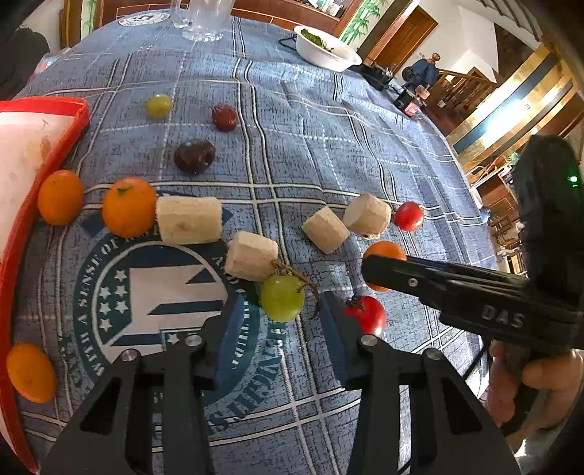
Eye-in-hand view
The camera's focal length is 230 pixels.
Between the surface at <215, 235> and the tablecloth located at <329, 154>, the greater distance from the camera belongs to the tablecloth located at <329, 154>.
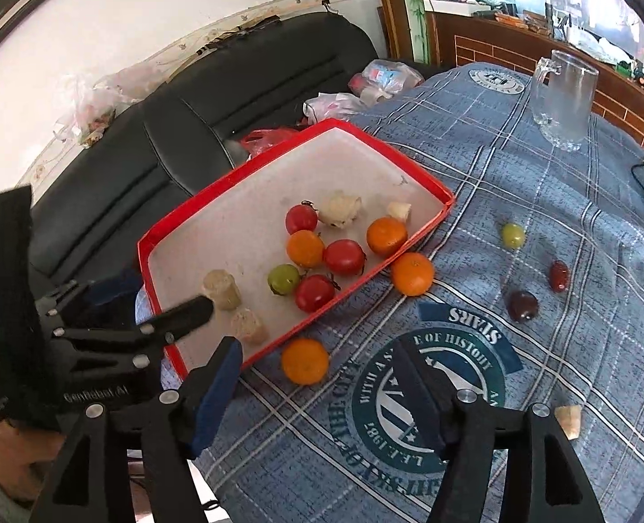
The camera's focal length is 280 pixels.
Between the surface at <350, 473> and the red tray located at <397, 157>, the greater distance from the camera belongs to the red tray located at <397, 157>.
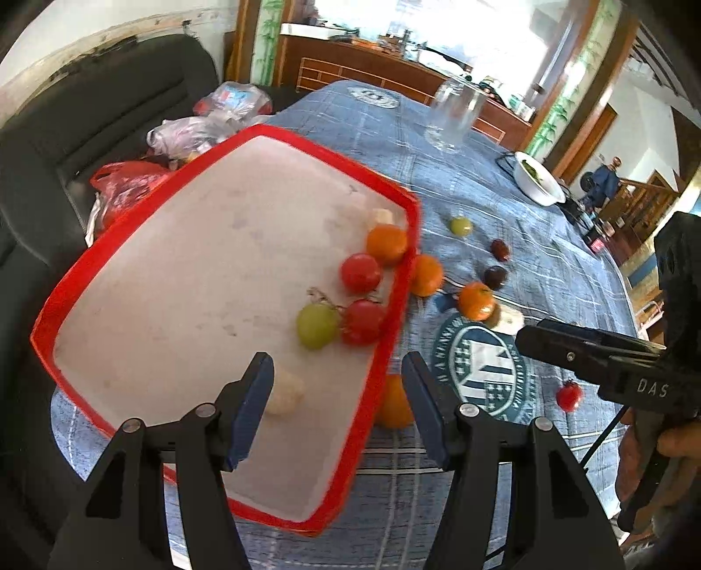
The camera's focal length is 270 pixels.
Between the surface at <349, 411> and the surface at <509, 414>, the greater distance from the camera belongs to the surface at <509, 414>.
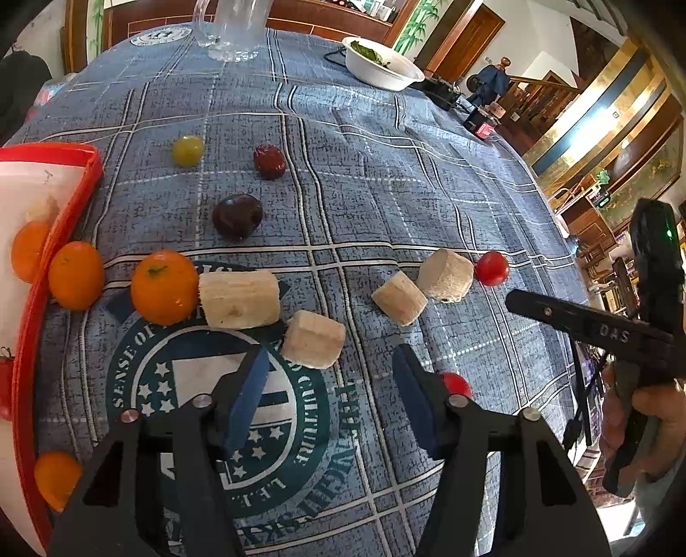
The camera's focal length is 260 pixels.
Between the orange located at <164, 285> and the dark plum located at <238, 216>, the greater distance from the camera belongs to the dark plum.
